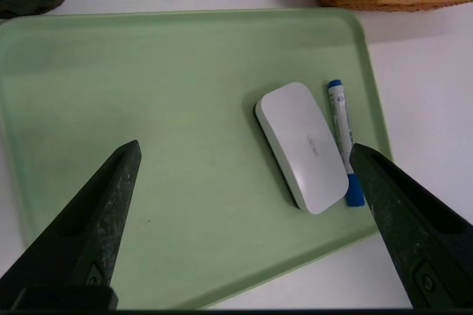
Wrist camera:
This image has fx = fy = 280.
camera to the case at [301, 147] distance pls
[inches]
10.7 inches
